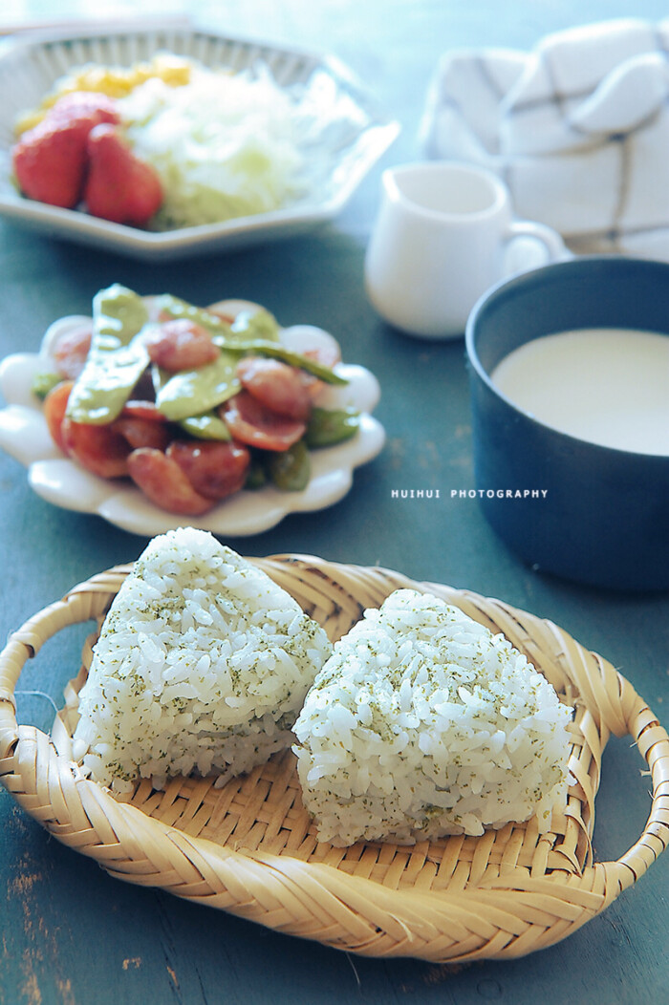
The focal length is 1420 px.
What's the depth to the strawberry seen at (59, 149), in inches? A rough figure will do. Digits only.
22

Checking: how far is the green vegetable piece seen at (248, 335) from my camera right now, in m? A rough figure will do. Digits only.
0.50

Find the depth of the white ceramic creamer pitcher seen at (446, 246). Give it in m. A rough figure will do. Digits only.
0.52

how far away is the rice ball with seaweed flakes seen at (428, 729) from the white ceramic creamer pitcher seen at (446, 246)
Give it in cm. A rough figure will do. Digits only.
22

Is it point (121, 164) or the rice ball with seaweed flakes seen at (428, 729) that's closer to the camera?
rice ball with seaweed flakes seen at (428, 729)

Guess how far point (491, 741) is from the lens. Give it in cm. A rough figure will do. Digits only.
36

